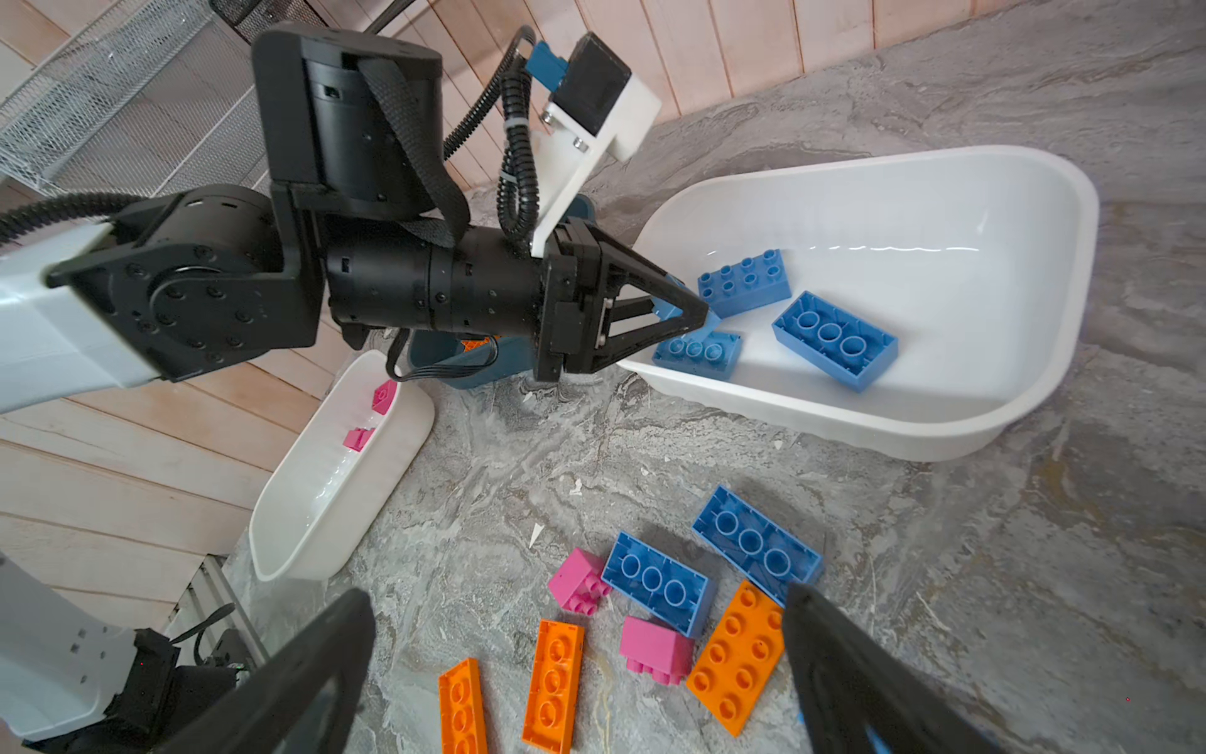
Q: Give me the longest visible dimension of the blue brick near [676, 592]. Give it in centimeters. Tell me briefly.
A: It measures roughly 6.8 cm.
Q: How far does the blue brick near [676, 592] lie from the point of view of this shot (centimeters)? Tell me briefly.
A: It's about 25.2 cm away.
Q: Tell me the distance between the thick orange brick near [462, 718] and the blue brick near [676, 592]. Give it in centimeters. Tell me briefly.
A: They're about 17.9 cm apart.
